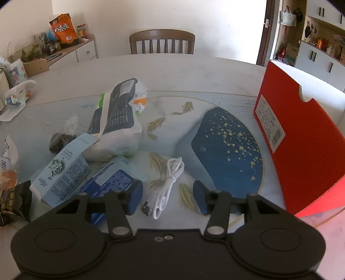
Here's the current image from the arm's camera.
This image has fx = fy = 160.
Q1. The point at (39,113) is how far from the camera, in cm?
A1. 27.7 cm

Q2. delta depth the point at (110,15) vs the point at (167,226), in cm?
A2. 65.4 cm

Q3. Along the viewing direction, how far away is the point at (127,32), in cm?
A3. 92.0 cm

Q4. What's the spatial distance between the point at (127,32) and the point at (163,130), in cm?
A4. 110.1 cm

